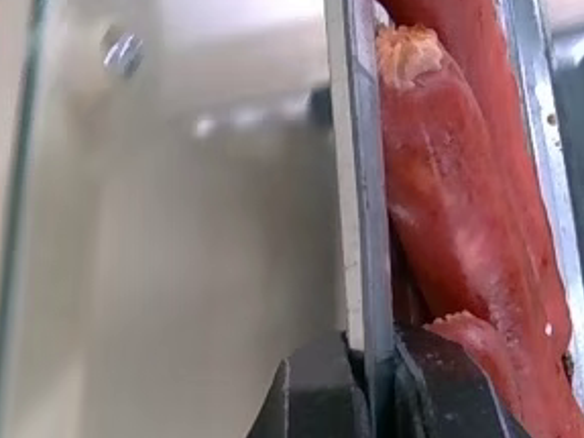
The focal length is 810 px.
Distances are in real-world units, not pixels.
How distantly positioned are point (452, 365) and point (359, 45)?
4.4 cm

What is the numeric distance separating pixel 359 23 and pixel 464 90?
0.02m

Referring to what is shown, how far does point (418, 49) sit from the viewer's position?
10.5 cm

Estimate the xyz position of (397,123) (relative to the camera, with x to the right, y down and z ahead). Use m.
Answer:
(0.013, -0.012, 0.102)

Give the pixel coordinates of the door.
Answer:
[25,302]

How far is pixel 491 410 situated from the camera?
7.2 centimetres

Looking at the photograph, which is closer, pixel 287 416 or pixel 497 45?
pixel 287 416

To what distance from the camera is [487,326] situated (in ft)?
0.34

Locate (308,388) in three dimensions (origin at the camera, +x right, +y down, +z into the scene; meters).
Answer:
(0.002, 0.017, 0.079)

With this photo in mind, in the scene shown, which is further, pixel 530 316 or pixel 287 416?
pixel 530 316

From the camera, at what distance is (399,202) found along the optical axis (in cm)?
10.2

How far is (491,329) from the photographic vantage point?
105 mm

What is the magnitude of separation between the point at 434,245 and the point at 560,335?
1.20 inches

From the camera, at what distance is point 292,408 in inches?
2.98

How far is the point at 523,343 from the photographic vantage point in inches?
4.33

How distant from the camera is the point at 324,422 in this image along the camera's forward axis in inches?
2.86
